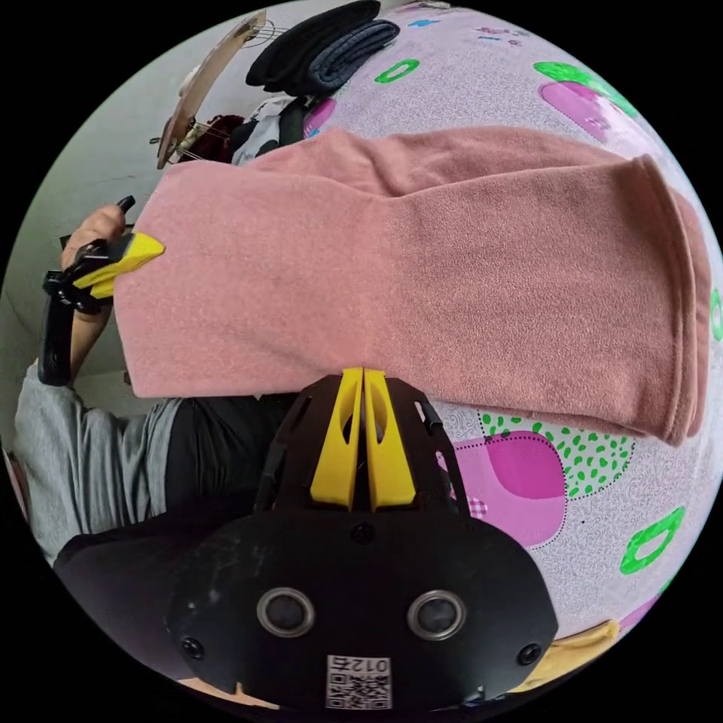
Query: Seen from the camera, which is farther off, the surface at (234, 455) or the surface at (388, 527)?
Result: the surface at (234, 455)
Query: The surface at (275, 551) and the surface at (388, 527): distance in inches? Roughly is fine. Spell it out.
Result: one inch
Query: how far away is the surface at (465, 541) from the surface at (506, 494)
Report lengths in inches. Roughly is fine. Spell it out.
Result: six inches
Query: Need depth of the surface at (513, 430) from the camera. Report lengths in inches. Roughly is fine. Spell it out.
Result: five inches
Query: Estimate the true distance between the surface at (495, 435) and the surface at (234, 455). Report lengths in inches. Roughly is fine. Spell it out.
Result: fourteen inches
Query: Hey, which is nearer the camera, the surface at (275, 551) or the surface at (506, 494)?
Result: the surface at (275, 551)
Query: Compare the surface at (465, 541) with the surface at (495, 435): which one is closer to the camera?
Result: the surface at (465, 541)
